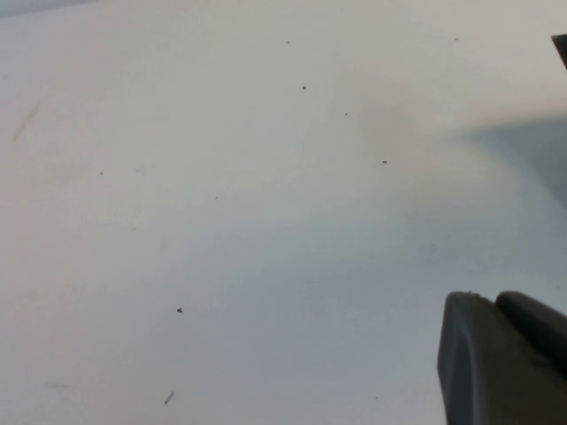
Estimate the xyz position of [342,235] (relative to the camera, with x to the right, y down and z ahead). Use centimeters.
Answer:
(3.6, 0.7, 30.9)

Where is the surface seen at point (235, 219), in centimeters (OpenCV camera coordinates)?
(-2.8, -0.3, 32.9)

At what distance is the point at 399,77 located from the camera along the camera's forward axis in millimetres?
427

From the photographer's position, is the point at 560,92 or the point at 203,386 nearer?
the point at 203,386

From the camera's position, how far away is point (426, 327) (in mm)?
259

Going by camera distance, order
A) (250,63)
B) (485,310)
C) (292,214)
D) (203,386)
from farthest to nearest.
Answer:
(250,63), (292,214), (203,386), (485,310)

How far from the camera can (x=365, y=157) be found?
0.36 meters

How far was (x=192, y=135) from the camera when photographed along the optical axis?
0.40 meters

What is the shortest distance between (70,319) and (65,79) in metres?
0.28

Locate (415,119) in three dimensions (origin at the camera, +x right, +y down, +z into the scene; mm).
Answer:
(96, -75, 383)

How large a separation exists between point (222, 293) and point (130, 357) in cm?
5.6

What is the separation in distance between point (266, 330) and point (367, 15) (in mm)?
364

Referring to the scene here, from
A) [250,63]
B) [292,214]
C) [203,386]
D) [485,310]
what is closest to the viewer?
[485,310]

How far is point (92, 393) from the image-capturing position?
25.5 cm

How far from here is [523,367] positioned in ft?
0.27

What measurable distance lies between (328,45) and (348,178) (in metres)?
0.19

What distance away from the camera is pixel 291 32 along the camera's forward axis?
0.51 meters

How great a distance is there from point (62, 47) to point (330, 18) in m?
0.26

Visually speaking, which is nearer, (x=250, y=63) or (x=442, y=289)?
(x=442, y=289)

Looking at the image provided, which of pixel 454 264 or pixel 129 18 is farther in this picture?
pixel 129 18

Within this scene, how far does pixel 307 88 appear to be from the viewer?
16.87 inches

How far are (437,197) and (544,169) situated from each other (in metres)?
0.07

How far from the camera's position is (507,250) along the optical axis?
0.29 meters
